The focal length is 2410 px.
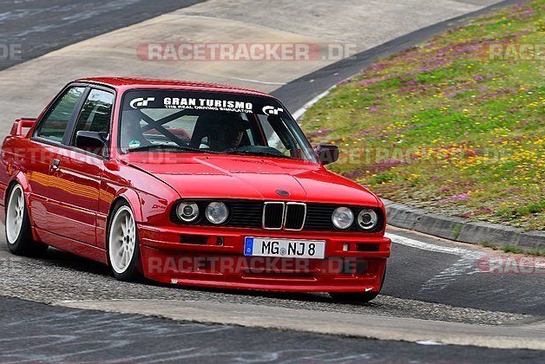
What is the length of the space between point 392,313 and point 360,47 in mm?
32746

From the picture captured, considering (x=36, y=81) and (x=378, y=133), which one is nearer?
(x=378, y=133)

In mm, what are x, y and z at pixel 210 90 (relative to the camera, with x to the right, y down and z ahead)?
(-477, -704, 18573)

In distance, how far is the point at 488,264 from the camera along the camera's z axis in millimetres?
20272

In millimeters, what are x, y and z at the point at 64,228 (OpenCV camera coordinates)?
(-1578, 352, 18313)

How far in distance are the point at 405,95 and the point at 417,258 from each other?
625 inches

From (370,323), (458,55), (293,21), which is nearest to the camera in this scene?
(370,323)

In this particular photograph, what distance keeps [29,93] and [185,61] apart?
5.58 metres

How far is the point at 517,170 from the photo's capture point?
26218 mm

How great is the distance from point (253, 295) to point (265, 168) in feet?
4.58

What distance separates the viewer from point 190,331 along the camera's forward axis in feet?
40.0

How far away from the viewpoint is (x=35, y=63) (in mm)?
44640

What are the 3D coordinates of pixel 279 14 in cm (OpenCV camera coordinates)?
(16, -363, 5225)

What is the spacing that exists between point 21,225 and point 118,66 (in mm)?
23814

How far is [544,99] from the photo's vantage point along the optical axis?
3263 cm

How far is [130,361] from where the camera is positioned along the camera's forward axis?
36.5 feet

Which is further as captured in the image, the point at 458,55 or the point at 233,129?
the point at 458,55

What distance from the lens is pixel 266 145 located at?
728 inches

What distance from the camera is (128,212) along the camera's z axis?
53.7 feet

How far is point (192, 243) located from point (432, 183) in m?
11.2

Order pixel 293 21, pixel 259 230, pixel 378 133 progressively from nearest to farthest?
pixel 259 230
pixel 378 133
pixel 293 21

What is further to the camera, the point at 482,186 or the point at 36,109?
the point at 36,109

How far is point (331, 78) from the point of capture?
142 feet
